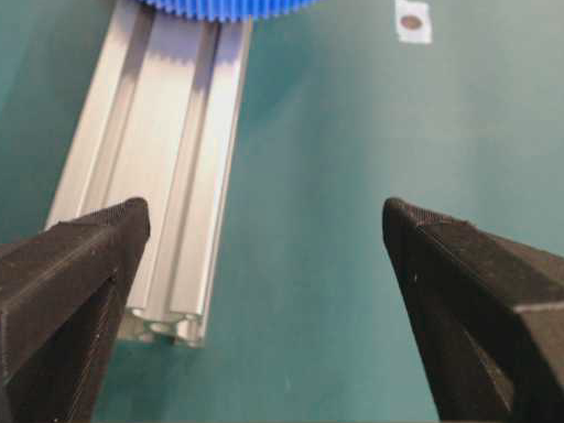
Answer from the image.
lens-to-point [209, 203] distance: 28.0 cm.
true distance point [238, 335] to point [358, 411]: 5.3 cm.
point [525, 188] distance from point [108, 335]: 23.3 cm.
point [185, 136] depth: 30.1 cm.
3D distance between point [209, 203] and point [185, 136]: 3.8 cm.
